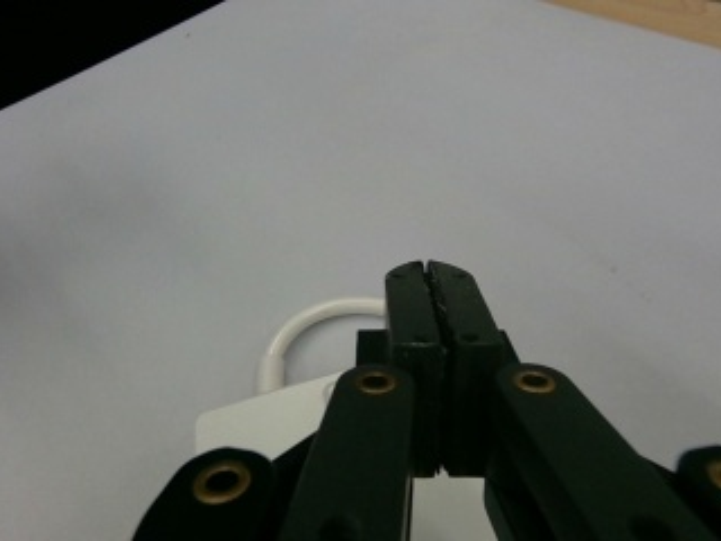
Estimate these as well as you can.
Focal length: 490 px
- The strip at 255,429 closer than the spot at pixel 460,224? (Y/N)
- Y.
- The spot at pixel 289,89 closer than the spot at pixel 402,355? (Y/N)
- N.
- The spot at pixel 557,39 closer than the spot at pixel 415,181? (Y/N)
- N.
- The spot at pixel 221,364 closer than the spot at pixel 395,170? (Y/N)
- Y.
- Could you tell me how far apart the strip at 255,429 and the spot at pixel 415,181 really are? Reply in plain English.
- Somewhere around 14.4 cm.
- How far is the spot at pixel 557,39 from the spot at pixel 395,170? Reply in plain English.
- Just about 15.3 cm.
